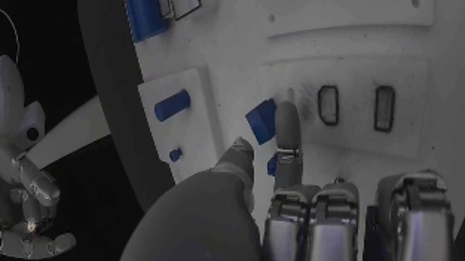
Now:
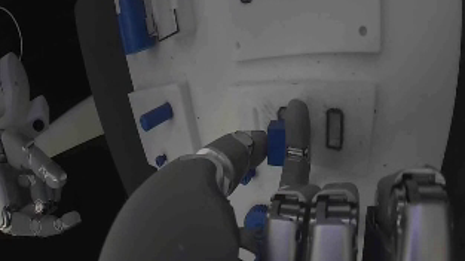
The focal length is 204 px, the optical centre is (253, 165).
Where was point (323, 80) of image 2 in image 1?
[371, 55]
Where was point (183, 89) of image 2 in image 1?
[202, 74]
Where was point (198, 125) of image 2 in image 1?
[219, 114]
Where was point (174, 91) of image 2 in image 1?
[192, 76]
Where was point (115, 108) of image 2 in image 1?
[122, 105]
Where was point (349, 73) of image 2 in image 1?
[399, 48]
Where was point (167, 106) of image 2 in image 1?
[183, 93]
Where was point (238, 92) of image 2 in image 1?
[271, 72]
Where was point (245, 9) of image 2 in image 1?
out of view
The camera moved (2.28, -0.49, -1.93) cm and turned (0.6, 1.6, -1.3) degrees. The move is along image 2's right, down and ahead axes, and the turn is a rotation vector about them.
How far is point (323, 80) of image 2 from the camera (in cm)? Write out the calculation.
Same point in image 1: (371, 55)
Lens distortion: too large to triangulate
Depth ≈ 12.3 cm
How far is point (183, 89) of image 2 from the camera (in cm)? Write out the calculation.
Same point in image 1: (202, 74)
Lens distortion: too large to triangulate
Depth ≈ 20.8 cm
